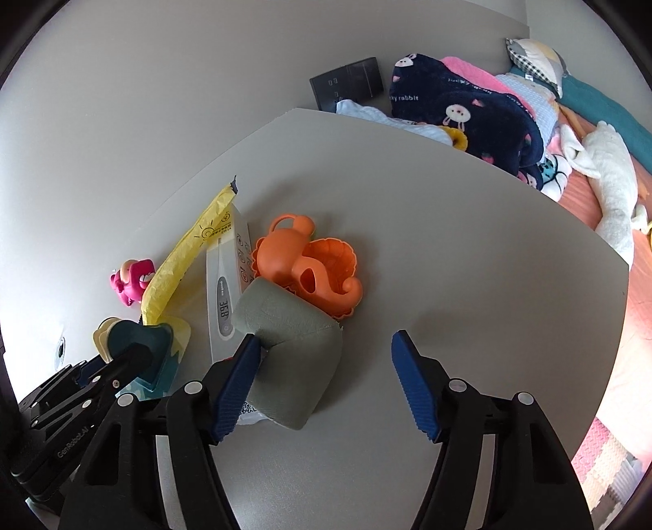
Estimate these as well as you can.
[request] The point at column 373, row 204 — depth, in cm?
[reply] 19.0 cm
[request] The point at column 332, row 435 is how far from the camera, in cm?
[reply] 11.5 cm
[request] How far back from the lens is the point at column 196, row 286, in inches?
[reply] 7.6 in
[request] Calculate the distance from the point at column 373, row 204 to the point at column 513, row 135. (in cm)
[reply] 29.7 cm
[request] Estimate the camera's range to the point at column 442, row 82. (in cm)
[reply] 30.7 cm
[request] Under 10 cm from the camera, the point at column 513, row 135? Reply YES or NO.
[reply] NO
